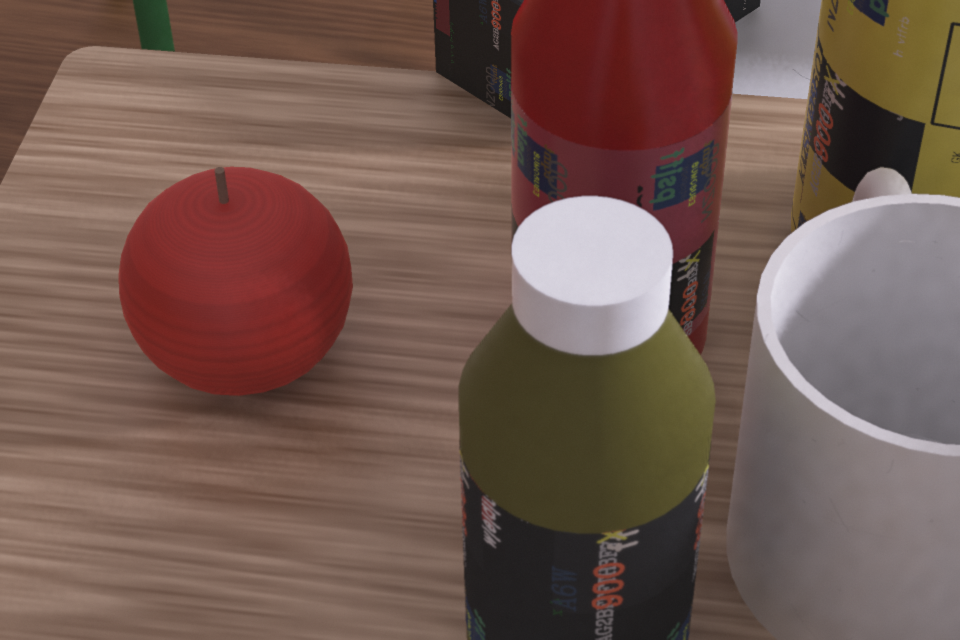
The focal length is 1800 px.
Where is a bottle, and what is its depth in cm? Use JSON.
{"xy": [584, 438], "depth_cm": 34.3}
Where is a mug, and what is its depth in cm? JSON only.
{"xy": [835, 478], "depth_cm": 37.9}
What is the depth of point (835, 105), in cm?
46.9
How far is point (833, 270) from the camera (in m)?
0.42
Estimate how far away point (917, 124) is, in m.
0.45
